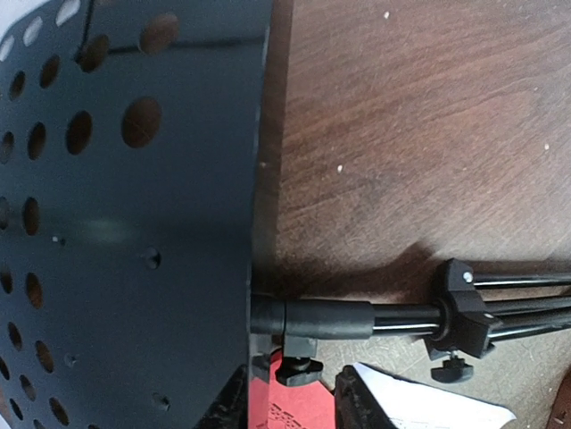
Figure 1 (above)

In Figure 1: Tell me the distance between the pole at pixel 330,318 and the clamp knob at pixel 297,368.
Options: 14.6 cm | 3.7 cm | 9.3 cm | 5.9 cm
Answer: 3.7 cm
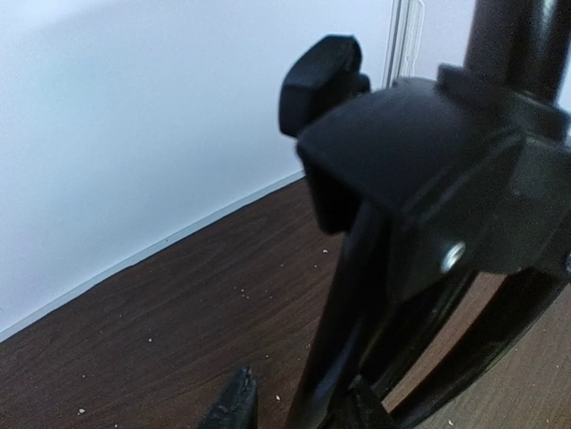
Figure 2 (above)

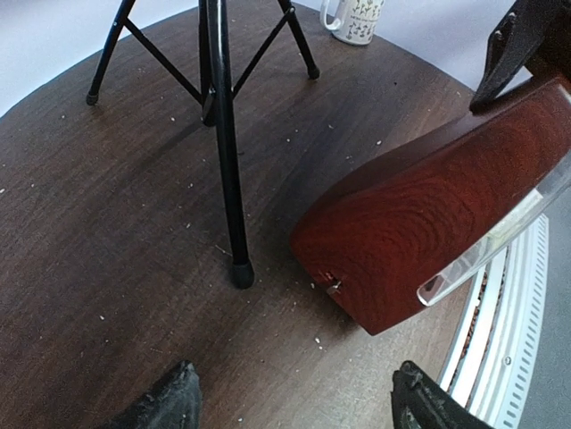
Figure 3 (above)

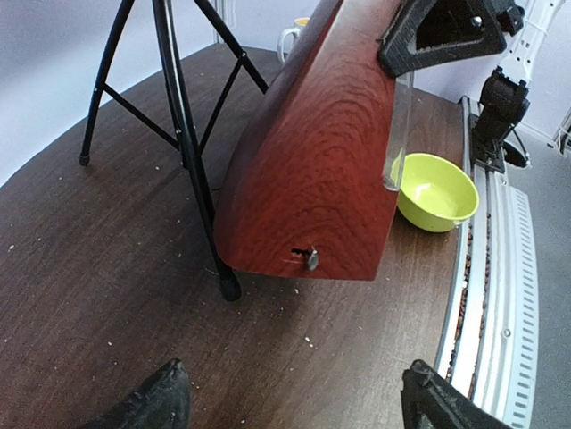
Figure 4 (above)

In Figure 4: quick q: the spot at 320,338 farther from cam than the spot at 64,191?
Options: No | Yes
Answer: No
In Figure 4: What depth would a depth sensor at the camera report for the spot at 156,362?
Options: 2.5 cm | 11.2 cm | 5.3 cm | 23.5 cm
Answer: 23.5 cm
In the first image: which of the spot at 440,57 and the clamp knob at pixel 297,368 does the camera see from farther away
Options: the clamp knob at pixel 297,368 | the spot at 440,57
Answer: the spot at 440,57
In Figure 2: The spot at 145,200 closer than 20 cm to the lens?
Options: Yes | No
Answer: No
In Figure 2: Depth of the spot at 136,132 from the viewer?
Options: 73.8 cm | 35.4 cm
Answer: 35.4 cm
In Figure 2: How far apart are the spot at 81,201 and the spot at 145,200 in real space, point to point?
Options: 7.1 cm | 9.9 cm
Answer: 9.9 cm
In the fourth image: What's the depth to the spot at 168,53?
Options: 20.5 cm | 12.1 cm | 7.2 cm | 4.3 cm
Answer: 20.5 cm
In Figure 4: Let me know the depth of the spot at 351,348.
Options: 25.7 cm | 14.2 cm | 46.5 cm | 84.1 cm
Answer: 25.7 cm
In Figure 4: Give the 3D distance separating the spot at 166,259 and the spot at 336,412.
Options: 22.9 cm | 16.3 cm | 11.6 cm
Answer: 22.9 cm
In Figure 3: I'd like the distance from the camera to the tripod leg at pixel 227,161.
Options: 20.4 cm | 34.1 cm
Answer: 20.4 cm
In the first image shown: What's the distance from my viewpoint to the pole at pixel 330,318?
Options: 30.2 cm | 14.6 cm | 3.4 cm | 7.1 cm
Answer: 14.6 cm
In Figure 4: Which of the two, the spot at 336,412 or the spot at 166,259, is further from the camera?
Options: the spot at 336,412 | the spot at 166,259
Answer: the spot at 166,259
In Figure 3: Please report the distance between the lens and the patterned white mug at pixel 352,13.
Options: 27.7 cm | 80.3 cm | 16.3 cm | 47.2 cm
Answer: 47.2 cm
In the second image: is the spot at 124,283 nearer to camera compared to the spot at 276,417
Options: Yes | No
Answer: No
